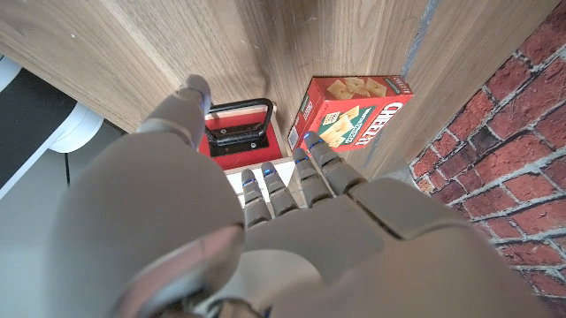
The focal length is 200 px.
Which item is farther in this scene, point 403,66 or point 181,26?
point 403,66

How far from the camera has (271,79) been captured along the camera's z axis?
0.297 m

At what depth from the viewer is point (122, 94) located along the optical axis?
248 mm

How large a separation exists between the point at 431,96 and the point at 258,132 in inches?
18.14

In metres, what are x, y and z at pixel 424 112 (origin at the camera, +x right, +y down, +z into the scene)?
(0.409, -0.132, 0.553)

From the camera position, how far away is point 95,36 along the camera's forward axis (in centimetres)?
19.3

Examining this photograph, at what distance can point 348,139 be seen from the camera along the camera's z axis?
425 millimetres

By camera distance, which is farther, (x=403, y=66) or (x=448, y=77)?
(x=448, y=77)

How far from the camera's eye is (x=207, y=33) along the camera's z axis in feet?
0.720

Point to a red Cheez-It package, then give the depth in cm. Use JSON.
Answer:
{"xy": [350, 109], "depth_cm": 33.5}

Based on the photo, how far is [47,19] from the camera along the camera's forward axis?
6.87 inches

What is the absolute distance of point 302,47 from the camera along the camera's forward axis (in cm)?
26.7

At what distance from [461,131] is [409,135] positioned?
0.162 metres

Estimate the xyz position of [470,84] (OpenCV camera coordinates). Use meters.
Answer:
(0.486, -0.185, 0.501)

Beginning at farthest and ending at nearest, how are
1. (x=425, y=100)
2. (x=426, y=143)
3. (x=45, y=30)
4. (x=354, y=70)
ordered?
1. (x=426, y=143)
2. (x=425, y=100)
3. (x=354, y=70)
4. (x=45, y=30)

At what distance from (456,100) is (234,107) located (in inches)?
24.86

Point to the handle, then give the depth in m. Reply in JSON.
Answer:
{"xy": [240, 125], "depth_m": 0.304}

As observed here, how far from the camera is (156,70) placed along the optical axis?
23.6 cm

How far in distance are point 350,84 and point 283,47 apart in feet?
0.435
